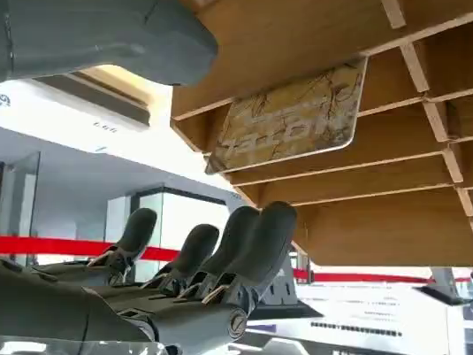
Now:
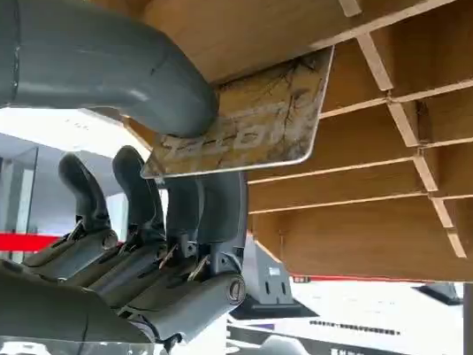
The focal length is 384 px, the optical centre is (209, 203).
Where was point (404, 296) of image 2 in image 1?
[406, 296]
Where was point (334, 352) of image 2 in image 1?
[336, 354]
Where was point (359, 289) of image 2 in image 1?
[360, 290]
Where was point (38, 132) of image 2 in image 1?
[66, 135]
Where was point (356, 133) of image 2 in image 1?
[388, 130]
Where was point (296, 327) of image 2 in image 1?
[298, 330]
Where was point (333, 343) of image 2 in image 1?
[335, 344]
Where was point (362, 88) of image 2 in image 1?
[398, 90]
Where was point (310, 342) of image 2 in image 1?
[312, 344]
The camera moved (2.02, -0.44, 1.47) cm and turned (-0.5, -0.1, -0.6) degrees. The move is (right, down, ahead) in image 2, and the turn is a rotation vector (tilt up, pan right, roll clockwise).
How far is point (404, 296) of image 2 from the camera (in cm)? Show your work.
Same point in image 1: (406, 296)
Lens distortion: small
Without the rotation = (406, 296) rotated by (0.5, 0.1, 0.6) degrees = (405, 295)
Shift in x = 405 - 404 = 1 px, too small to triangulate
Depth: about 682.3 cm
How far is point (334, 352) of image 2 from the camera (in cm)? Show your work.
Same point in image 1: (336, 354)
Lens distortion: small
Without the rotation = (336, 354) rotated by (0.5, 0.1, 0.6) degrees = (335, 352)
Shift in x = 335 - 334 = 1 px, too small to triangulate
Depth: about 742.8 cm
